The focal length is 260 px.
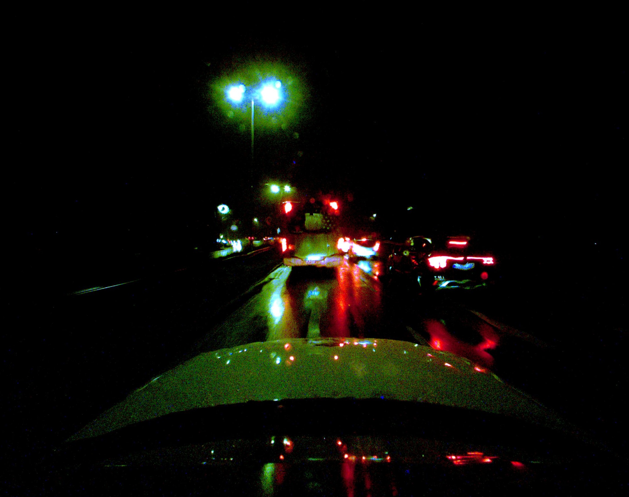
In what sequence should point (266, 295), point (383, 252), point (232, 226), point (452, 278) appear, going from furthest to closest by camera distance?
point (232, 226) → point (383, 252) → point (266, 295) → point (452, 278)

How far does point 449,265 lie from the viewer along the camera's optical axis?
6.03m

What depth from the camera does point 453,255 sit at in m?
6.01

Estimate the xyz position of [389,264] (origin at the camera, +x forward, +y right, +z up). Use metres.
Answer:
(9.41, 2.68, -0.55)

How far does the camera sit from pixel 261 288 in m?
8.37

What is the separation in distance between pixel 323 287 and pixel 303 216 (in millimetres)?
3024

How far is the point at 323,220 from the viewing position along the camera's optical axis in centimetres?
1081

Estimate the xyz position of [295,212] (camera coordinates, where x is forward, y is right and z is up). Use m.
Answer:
(10.83, -0.76, 1.46)

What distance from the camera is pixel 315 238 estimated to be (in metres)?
10.8

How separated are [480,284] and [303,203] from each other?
6931mm

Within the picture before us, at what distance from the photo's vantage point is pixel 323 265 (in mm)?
10900

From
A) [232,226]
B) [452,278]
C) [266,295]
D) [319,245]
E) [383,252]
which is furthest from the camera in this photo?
[232,226]

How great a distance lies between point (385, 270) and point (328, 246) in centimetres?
298

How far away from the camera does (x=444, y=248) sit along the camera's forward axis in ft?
20.0

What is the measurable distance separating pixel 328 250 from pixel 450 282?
18.2 feet

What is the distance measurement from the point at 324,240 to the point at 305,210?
4.73 feet

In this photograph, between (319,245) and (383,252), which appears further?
(383,252)

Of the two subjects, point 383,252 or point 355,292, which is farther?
point 383,252

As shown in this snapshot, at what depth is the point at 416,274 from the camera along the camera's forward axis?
6.96 metres

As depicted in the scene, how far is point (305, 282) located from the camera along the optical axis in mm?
10992

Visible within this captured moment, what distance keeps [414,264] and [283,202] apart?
597cm

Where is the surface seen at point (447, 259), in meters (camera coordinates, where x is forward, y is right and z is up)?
(5.99, 3.05, -0.24)

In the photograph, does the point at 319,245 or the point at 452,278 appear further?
the point at 319,245
